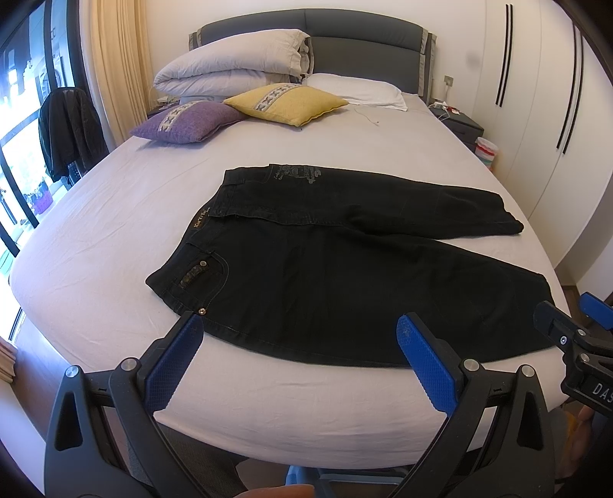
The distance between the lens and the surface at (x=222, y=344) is 31 cm.
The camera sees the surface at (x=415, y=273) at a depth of 36 cm.
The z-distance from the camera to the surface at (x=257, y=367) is 29 cm.
